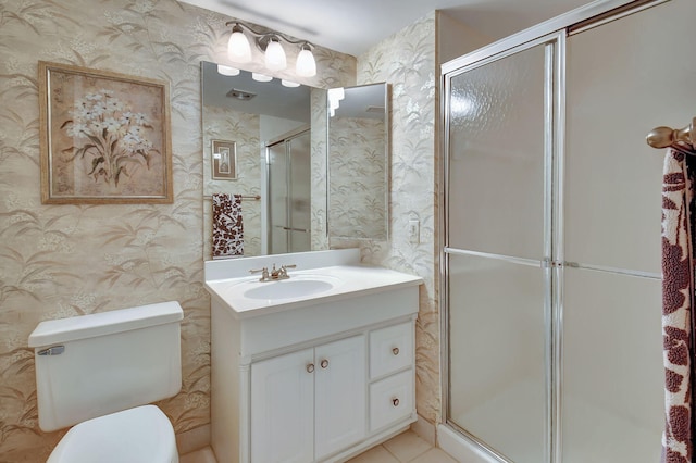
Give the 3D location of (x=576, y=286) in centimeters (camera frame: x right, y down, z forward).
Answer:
(86, 21, 130)

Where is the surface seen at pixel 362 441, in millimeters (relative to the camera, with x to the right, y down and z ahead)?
(71, 1025, 1691)

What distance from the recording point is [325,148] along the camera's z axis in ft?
7.07

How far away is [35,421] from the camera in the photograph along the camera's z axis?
1412 mm

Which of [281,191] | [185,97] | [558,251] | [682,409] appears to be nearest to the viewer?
[682,409]

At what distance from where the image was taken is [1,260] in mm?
1344

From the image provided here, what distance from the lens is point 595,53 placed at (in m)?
1.21

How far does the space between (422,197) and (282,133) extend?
2.88 ft

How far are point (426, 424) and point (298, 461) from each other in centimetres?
75

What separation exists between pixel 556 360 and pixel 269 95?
1.88 meters

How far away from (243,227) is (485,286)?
1.27m

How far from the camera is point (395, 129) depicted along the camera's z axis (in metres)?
2.04

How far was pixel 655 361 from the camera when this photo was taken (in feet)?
3.63

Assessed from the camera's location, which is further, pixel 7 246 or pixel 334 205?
pixel 334 205

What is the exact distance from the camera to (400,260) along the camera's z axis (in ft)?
6.64

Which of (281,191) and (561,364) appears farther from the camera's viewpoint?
(281,191)

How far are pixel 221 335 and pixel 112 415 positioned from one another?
47cm

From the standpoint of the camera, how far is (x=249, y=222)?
190cm

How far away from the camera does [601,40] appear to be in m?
1.19

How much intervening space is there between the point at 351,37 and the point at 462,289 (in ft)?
5.09

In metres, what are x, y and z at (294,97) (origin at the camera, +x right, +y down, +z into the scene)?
(-0.32, -0.79, 2.03)

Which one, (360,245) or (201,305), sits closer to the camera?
(201,305)

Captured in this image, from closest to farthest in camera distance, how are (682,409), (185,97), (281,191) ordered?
(682,409)
(185,97)
(281,191)
